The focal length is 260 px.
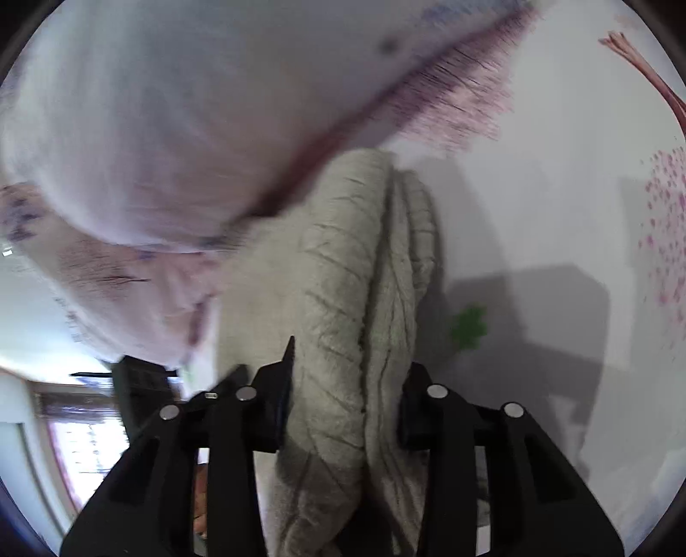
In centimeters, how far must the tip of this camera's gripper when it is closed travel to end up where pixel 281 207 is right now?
14.2

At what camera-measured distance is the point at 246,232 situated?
0.748ft

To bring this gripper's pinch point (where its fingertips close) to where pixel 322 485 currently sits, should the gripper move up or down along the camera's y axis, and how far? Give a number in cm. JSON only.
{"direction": "down", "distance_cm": 2.6}

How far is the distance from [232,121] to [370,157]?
88mm

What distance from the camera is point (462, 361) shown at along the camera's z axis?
11.2cm

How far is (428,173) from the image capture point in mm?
121

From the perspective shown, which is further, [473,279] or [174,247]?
[174,247]

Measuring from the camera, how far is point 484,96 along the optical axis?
94mm

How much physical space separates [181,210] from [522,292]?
228mm

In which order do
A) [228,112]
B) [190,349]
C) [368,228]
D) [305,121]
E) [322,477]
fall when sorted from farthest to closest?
[190,349], [305,121], [228,112], [368,228], [322,477]

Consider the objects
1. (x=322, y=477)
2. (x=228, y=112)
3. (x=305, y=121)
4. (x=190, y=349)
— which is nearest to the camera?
(x=322, y=477)

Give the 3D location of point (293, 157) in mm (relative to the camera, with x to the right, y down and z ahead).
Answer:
(-34, -91, 171)

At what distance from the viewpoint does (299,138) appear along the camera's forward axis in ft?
0.51

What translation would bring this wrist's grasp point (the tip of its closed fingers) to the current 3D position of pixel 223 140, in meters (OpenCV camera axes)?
(-0.074, -0.126, 0.005)

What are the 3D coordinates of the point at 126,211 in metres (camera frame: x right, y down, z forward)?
(-0.171, -0.058, 0.152)

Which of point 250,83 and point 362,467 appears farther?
point 250,83

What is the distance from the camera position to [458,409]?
0.07 m

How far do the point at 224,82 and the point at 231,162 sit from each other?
0.06 metres

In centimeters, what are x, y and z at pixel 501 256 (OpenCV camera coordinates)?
(7.0, -1.2, 9.9)

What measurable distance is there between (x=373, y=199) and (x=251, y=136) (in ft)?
0.33

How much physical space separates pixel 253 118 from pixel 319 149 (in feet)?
0.19

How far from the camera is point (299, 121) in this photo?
14.1 cm

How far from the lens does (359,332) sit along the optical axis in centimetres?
8.6

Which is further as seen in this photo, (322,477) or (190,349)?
(190,349)

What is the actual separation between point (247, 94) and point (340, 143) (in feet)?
0.24

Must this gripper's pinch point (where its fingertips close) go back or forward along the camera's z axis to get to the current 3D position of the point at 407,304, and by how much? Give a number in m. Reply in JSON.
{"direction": "back", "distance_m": 0.037}

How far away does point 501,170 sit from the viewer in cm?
9.5
